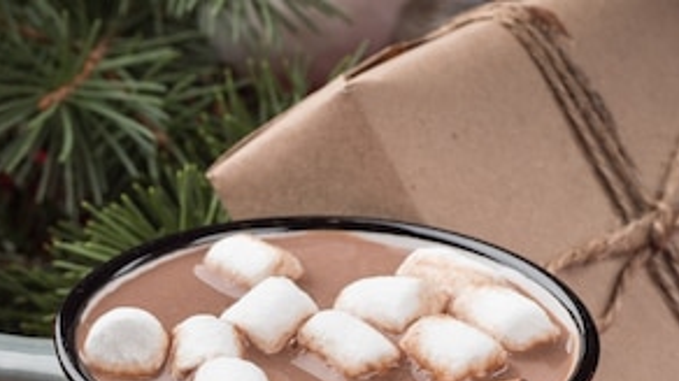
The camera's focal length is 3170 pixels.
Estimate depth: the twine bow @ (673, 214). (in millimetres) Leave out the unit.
572
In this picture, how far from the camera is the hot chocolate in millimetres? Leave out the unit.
508
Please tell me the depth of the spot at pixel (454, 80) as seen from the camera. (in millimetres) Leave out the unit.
559
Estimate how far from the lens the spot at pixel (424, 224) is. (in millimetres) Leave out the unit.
550
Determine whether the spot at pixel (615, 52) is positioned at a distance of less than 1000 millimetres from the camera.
Yes
